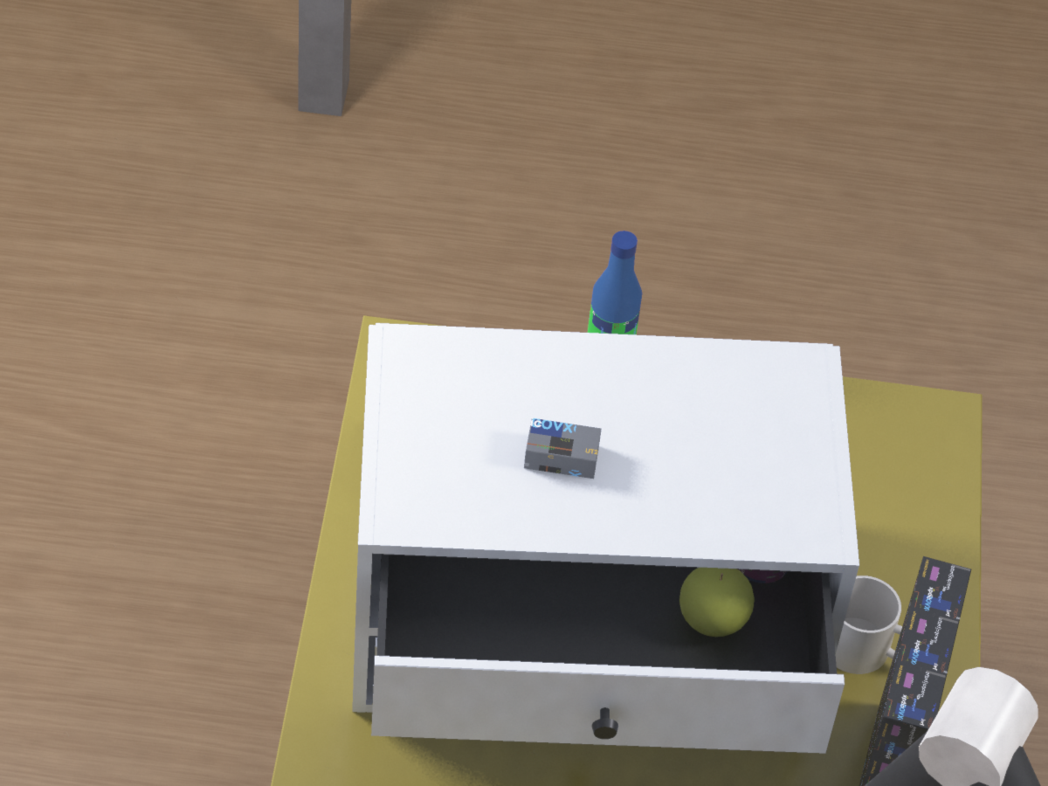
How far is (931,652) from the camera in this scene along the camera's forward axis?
2.912m

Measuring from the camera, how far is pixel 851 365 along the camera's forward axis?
4.370 metres

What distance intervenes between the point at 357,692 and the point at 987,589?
130.7cm

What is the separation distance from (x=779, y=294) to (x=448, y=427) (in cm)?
152.2

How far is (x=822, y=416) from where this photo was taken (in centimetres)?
307.1

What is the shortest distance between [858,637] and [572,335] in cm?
47.4

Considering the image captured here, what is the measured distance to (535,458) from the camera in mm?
2980

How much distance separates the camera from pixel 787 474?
3015mm

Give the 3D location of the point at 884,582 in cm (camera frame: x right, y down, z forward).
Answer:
(41.3, 21.8, 322.1)

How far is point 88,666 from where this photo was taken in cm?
392.1

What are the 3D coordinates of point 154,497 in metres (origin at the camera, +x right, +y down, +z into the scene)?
(-0.542, 0.153, 4.117)

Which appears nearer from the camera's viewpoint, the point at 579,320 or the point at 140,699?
the point at 140,699

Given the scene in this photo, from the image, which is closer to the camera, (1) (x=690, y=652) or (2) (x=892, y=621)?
(1) (x=690, y=652)

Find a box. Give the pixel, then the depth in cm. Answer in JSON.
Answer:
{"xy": [562, 448], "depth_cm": 297.8}

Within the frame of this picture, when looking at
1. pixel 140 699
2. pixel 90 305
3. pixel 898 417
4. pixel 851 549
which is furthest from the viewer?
pixel 90 305

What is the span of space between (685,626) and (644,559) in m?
0.155

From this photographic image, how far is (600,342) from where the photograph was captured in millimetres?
3117

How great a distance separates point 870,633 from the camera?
10.420 ft
